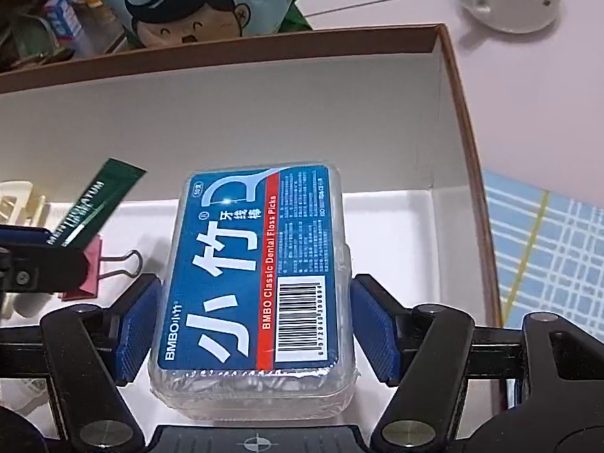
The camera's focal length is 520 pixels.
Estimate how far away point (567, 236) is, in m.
0.244
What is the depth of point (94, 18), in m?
1.014
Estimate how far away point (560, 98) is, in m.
0.305
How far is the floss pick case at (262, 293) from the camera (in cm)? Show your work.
Real size ~ 4.8 cm
Opposite edges: (162, 299), (349, 288)
Apparent size = sqrt((349 - 162)**2 + (299 - 288)**2) = 187 px
Distance = focal length * real size / apparent size = 520 * 4.8 / 187 = 13.3 cm
